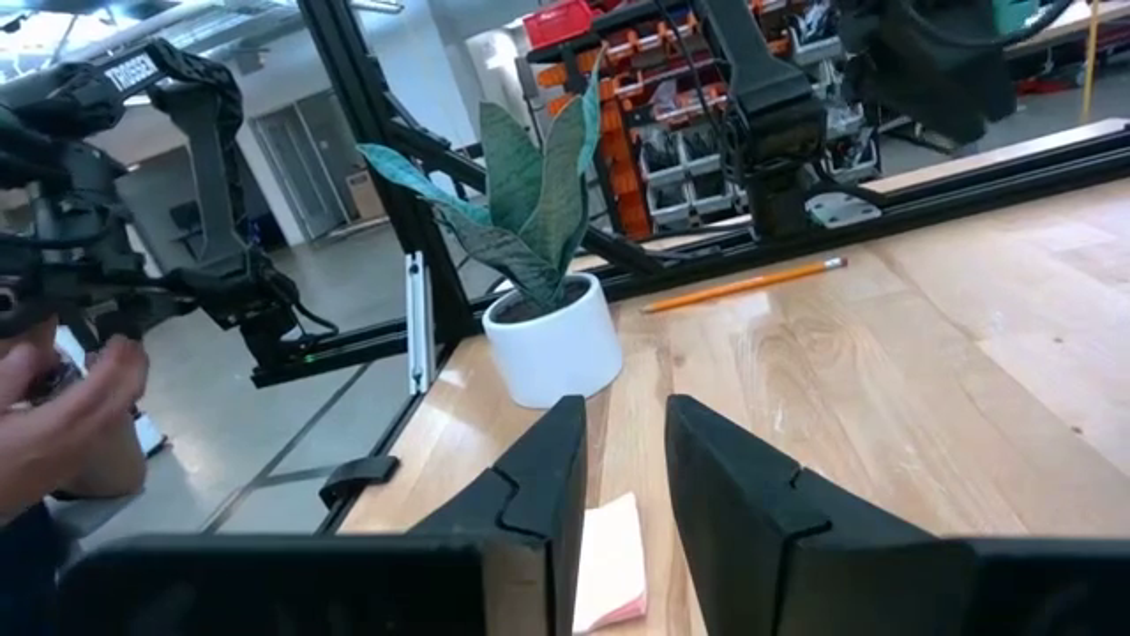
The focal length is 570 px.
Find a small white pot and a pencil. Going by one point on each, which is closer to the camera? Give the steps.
Small white pot: pixel (558, 355), depth ≈ 42.2 cm
Pencil: pixel (834, 264), depth ≈ 50.6 cm
Compare the depths: 42.2 < 50.6
Answer: small white pot
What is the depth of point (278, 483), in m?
2.28
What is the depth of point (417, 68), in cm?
461.6
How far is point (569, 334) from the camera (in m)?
0.42
